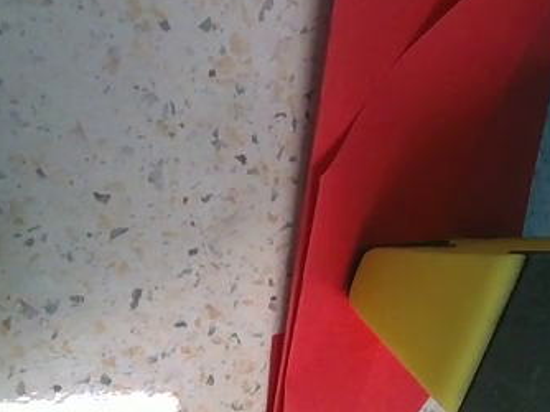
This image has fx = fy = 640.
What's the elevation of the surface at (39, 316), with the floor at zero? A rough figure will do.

about 0 millimeters

